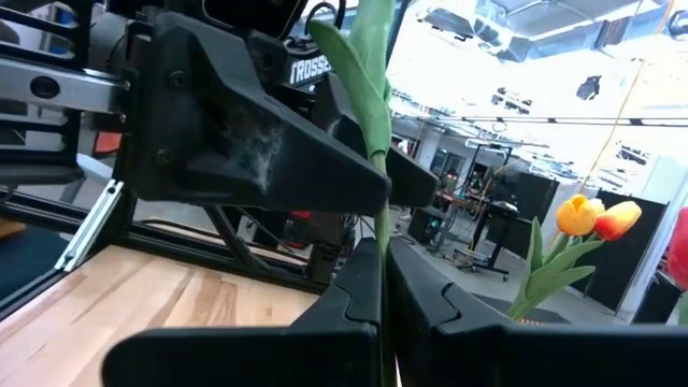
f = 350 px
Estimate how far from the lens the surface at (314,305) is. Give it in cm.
6.5 centimeters
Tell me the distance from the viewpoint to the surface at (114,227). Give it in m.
0.569 meters
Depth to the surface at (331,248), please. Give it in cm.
65.4 centimeters
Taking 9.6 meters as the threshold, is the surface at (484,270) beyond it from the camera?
nope
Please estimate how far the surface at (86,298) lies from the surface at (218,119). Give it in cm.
45.8 centimeters
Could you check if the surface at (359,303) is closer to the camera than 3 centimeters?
nope
